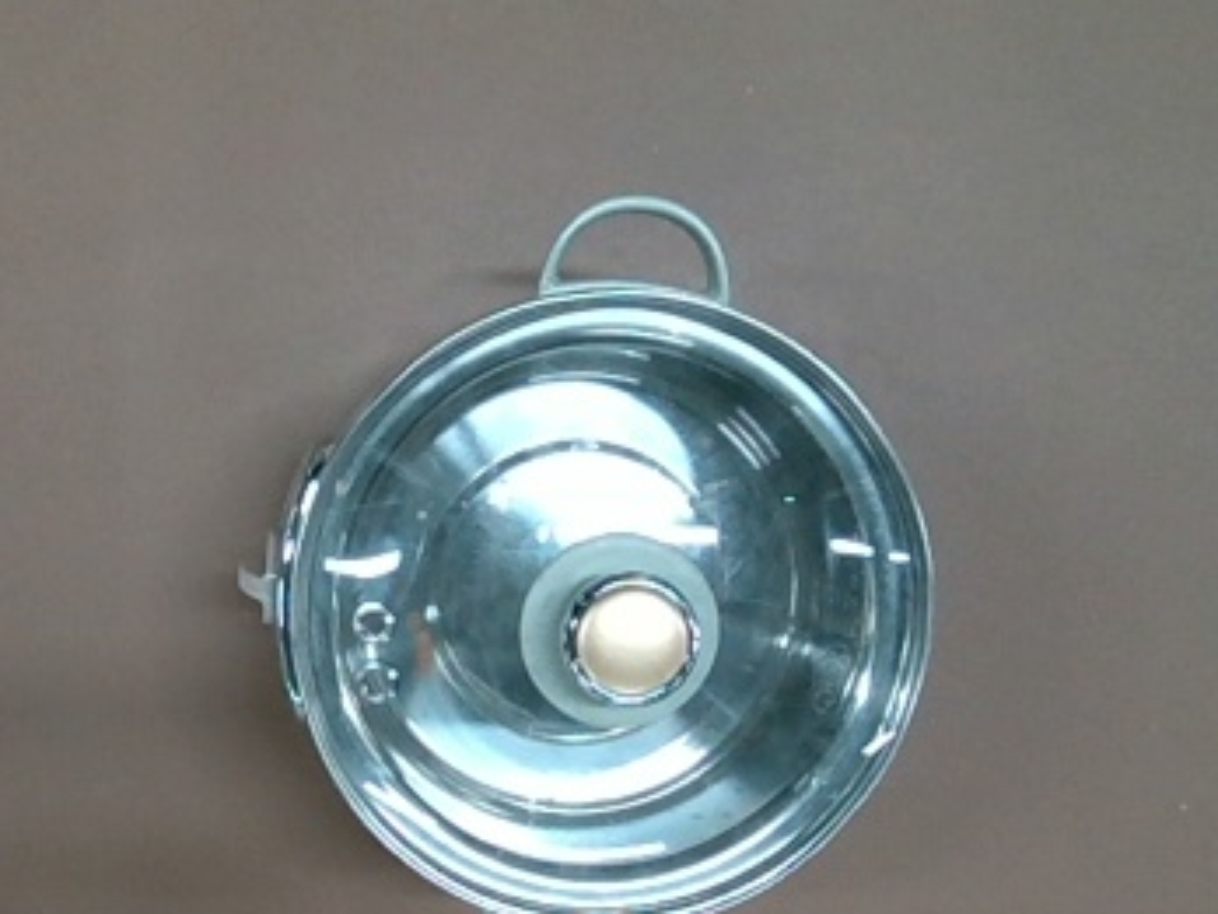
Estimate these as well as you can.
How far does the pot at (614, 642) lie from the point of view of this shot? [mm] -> 456mm
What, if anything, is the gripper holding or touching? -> No gripper is visible in the photo, and nothing is seen being held or touched.
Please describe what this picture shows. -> The picture shows a round metal pot with a transparent lid, seen from above on a plain brownish surface.
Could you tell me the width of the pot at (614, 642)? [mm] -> 244mm
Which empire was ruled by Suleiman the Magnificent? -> Suleiman the Magnificent ruled the Ottoman Empire.
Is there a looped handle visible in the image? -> Yes, there is.
